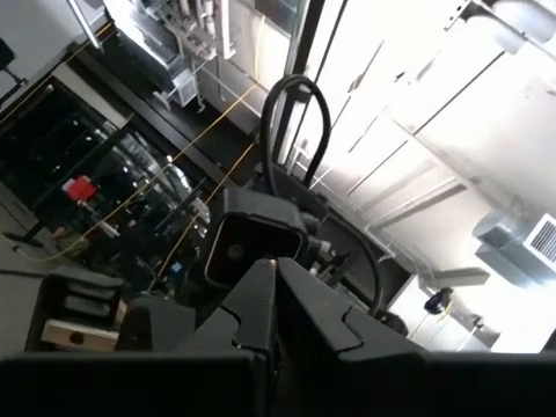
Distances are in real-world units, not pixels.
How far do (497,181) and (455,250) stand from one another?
3.820 feet

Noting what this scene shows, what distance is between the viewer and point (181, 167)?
4.685 meters

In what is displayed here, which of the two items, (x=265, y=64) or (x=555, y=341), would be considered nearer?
(x=555, y=341)

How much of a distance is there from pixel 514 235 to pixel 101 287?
285.9cm

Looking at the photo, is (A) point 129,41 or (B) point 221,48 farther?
(A) point 129,41

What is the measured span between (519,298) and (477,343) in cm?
65.9

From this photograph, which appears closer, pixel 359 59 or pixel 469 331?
pixel 359 59

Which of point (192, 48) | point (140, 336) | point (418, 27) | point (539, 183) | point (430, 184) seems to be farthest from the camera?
point (192, 48)

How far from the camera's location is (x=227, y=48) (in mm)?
3676

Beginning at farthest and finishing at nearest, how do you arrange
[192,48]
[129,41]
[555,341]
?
[129,41]
[192,48]
[555,341]

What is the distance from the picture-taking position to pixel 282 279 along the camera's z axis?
0.296ft

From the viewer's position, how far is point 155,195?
4537 mm

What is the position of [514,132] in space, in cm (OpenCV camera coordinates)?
(141.4, -45.5, 237.8)

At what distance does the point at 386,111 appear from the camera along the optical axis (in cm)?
293.8

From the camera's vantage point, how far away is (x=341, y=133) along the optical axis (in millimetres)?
3543

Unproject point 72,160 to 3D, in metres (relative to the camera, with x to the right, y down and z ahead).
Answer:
(-2.666, -0.625, 4.625)

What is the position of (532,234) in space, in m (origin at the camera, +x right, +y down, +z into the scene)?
(1.595, 0.165, 2.501)

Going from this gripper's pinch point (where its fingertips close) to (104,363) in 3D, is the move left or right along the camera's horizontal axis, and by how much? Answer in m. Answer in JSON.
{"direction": "left", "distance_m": 0.016}

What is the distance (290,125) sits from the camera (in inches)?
98.76

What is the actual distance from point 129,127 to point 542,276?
4548 mm

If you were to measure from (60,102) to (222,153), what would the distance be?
92.11 inches

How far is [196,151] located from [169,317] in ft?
15.661

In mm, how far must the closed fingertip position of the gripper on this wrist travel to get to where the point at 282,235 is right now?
84

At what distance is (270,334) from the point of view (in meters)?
0.066

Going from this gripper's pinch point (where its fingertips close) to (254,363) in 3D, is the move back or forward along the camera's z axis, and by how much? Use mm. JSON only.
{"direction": "back", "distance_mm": 74}

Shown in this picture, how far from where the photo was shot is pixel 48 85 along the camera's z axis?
480.3 cm

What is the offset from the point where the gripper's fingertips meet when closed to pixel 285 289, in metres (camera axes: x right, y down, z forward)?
(0.002, -0.002, -0.023)
